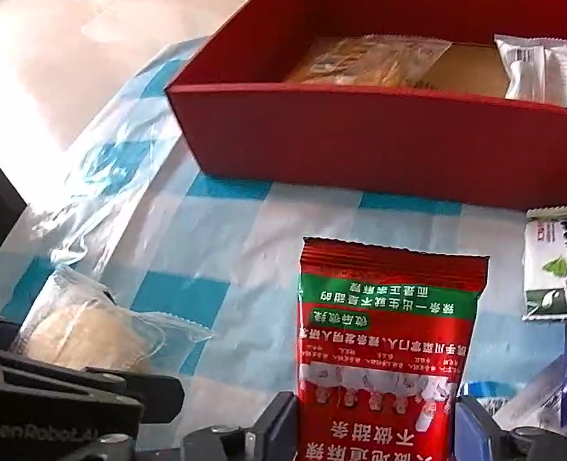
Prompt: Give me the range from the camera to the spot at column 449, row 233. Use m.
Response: 0.246 m

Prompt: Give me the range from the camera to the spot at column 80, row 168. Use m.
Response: 0.375 m

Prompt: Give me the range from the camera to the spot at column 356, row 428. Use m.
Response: 0.133 m

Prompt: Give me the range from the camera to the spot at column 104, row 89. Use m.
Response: 1.032 m

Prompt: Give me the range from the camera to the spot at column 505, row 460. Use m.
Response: 0.084 m

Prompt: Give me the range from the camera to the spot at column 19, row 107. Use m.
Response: 1.144 m

